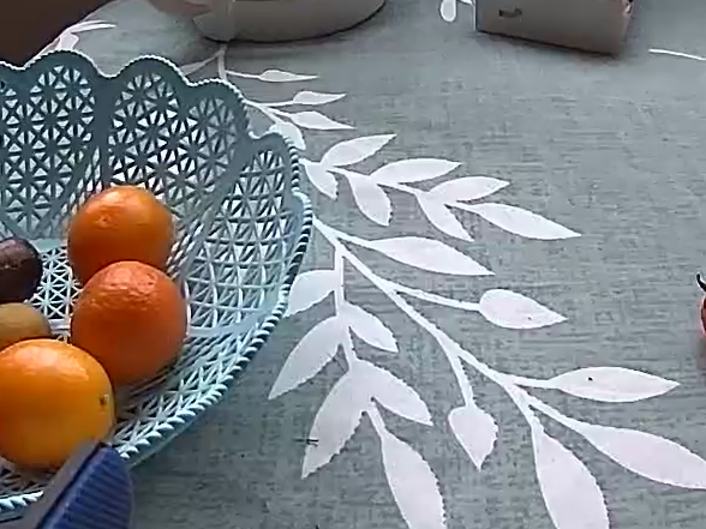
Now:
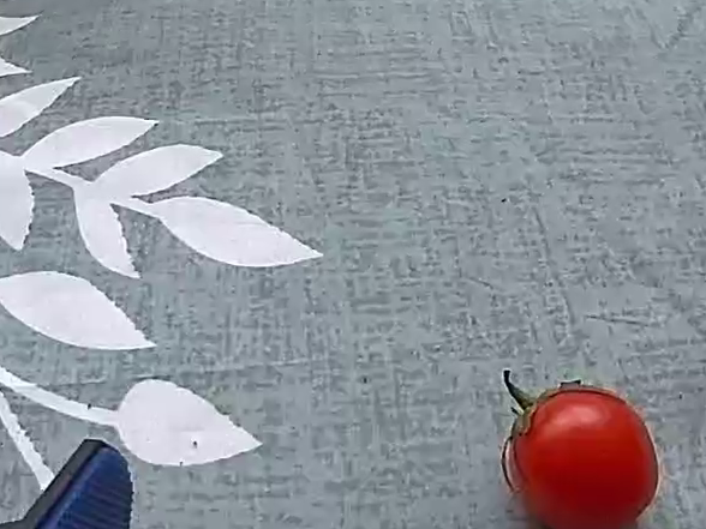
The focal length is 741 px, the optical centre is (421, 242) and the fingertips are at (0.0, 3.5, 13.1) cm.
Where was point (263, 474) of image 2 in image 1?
[571, 332]
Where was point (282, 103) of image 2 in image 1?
[539, 158]
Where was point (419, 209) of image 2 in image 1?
[631, 215]
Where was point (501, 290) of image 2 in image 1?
[682, 255]
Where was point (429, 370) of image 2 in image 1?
[651, 289]
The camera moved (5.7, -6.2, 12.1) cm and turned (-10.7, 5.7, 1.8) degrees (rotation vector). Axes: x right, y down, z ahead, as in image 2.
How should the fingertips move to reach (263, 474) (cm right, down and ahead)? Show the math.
In image 1: (571, 332)
Lens distortion: noticeable, but triangulation still works here
Corrected for the turn = (571, 332) rotated by (10.7, -5.7, -1.8) degrees = (495, 189)
Disparity in y = 189 − 474 = -285 px
Pixels from centre = 189 − 242 = -53 px
Depth = (focal length × move down − pixels from centre × move ahead) ÷ disparity = (741 × (-6.2) − (-53) × 12.1) ÷ (-285) = (-4594.2 − (-641.3)) ÷ (-285) = -3952.9 ÷ (-285) = 13.9 cm
Right of the camera ≈ -3.1 cm
Down from the camera ≈ 4.6 cm
Offset = (right, down, depth) − fingertips = (-3.1, 4.6, 13.9) − (0.0, 3.5, 13.1) = (-3.1, 1.1, 0.8) cm
Between the fingers? maybe
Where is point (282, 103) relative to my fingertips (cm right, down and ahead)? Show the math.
In image 1: (539, 158)
Lens distortion: small
Corrected for the turn = (539, 158) rotated by (10.7, -5.7, -1.8) degrees = (462, 12)
Disparity in x = 462 − 282 = 180 px
Pixels from centre = 462 − 421 = 41 px
Depth = (focal length × move right − pixels from centre × move ahead) ÷ disparity = (741 × 5.7 − 41 × 12.1) ÷ 180 = (4223.7 − 496.1) ÷ 180 = 3727.6 ÷ 180 = 20.7 cm
Right of the camera ≈ -4.0 cm
Down from the camera ≈ -4.0 cm
Offset = (right, down, depth) − fingertips = (-4.0, -4.0, 20.7) − (0.0, 3.5, 13.1) = (-4.0, -7.5, 7.6) cm
Between the fingers? no
